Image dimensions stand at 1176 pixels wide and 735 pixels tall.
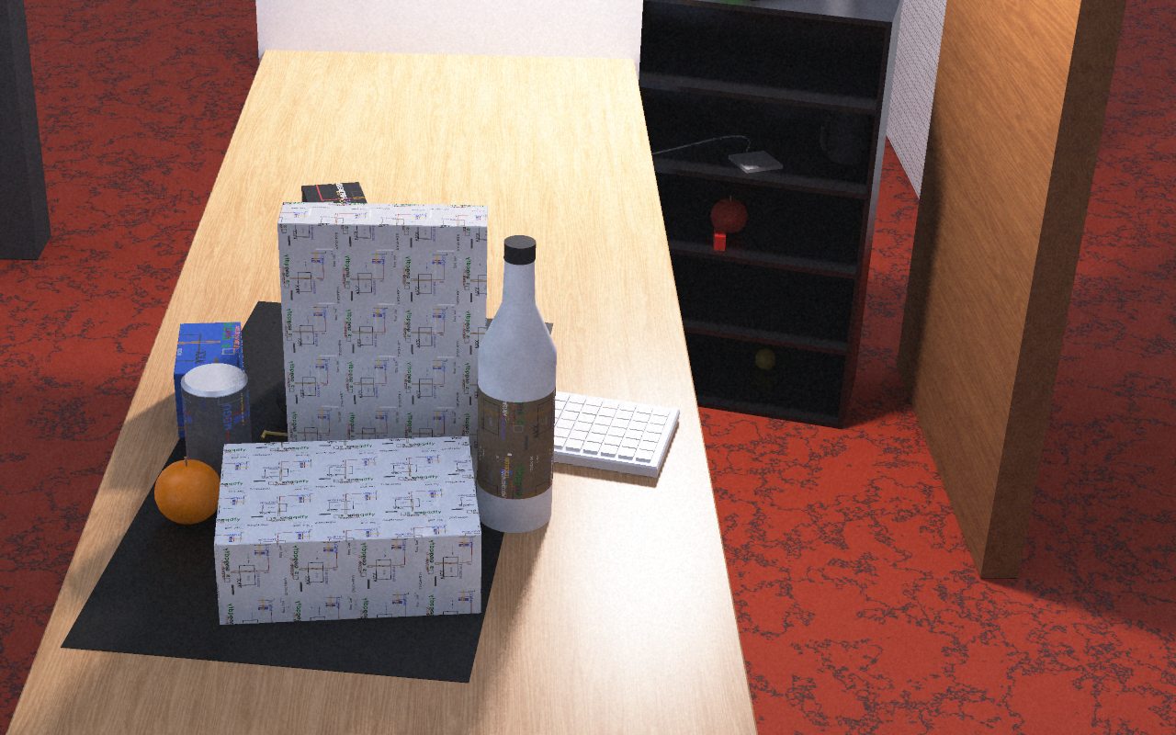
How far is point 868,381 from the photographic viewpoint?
3.663 m

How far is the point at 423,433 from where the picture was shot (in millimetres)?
1790

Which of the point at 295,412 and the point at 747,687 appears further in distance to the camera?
the point at 295,412

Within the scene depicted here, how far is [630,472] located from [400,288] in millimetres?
334

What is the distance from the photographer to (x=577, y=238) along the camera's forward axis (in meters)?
2.395

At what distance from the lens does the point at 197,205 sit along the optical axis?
4.320 metres

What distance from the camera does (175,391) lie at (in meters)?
1.873

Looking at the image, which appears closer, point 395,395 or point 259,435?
point 395,395

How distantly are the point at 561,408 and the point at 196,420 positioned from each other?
0.409 m

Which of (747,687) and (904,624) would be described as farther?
(904,624)

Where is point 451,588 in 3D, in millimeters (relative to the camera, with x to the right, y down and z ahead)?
(-125, 203, 1629)

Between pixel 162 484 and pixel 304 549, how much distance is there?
0.724 ft

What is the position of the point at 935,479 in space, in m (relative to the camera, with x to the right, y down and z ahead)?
(0.654, 0.210, 3.338)

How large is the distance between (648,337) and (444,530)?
606 mm

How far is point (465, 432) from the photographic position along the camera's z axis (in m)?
1.791

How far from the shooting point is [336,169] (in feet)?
8.446

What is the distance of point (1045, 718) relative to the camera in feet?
8.975

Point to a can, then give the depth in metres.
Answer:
(215, 412), 1.754 metres
